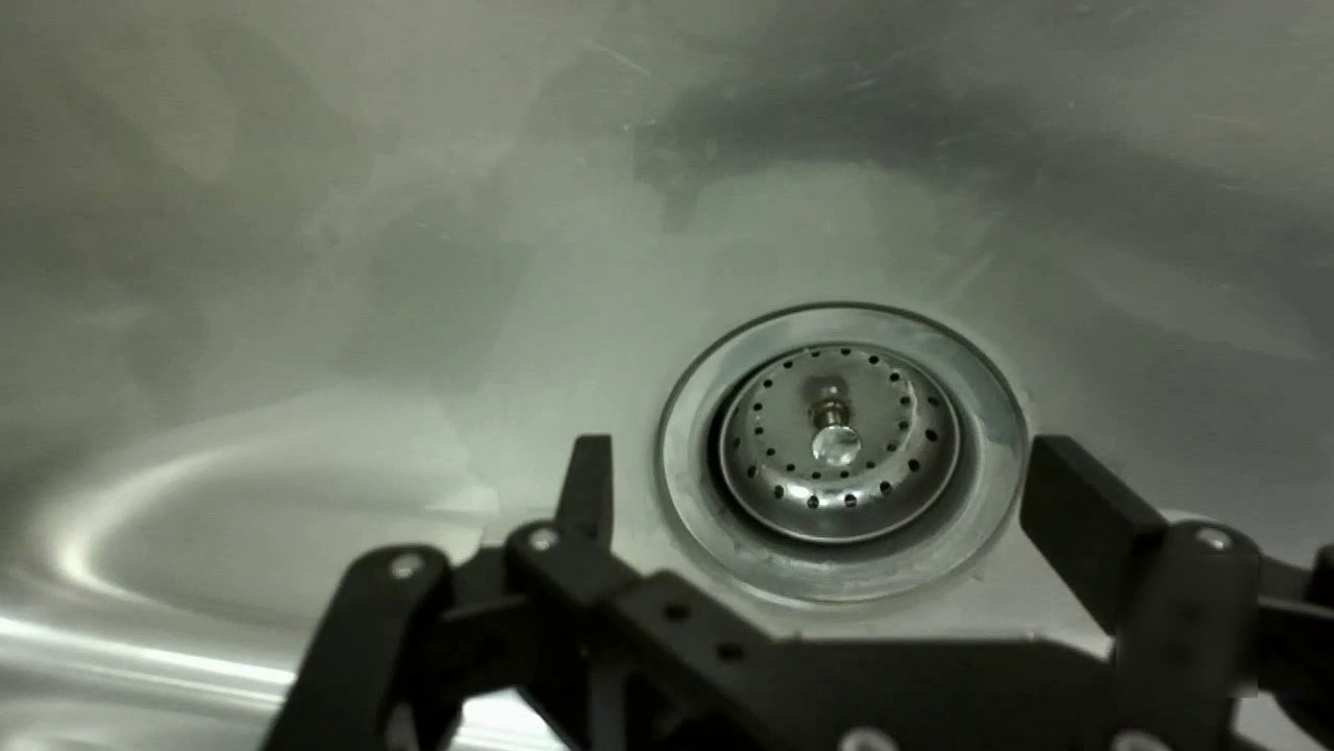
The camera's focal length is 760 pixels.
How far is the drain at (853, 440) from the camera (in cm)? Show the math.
Physical size ≈ 7.7 cm
Endpoints: (718, 460), (957, 426)
Apparent size = √((957 - 718)² + (460 - 426)²) = 241 px
Depth = focal length × physical size / apparent size = 760 × 7.7 / 241 = 24.3 cm
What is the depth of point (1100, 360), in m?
0.218
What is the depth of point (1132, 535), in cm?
12.5
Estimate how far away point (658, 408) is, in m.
0.242
